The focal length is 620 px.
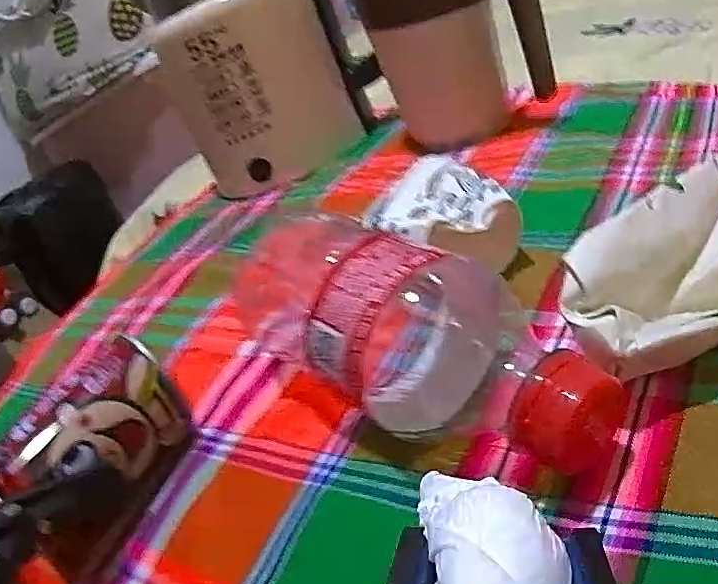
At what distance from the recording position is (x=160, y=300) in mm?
382

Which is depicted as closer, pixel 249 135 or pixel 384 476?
pixel 384 476

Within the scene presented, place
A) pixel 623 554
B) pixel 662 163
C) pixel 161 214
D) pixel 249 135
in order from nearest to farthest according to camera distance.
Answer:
1. pixel 623 554
2. pixel 662 163
3. pixel 249 135
4. pixel 161 214

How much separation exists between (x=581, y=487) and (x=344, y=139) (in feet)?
1.21

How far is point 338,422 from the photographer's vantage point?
22.5cm

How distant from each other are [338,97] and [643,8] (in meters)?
0.73

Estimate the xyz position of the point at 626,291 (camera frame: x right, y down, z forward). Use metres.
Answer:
(0.079, -0.002, 0.171)

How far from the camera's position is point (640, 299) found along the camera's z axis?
0.572 ft

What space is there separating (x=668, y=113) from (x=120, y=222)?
3.638ft

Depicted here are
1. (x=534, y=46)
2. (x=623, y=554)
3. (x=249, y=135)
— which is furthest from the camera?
(x=249, y=135)

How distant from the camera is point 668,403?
6.71 inches

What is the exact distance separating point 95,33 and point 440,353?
1.12 m

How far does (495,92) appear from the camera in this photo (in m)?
0.39

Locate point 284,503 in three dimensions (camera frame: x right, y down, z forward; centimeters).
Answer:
(-2.7, 7.1, 20.3)

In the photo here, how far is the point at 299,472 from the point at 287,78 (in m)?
0.32

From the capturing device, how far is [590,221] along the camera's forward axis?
10.68 inches

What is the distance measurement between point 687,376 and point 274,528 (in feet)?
0.48

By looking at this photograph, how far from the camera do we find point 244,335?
304mm

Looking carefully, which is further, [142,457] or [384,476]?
[142,457]

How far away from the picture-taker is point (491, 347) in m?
0.18

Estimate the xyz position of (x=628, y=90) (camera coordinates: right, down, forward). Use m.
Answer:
(0.179, -0.148, 0.387)

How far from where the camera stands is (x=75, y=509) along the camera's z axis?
0.20 meters
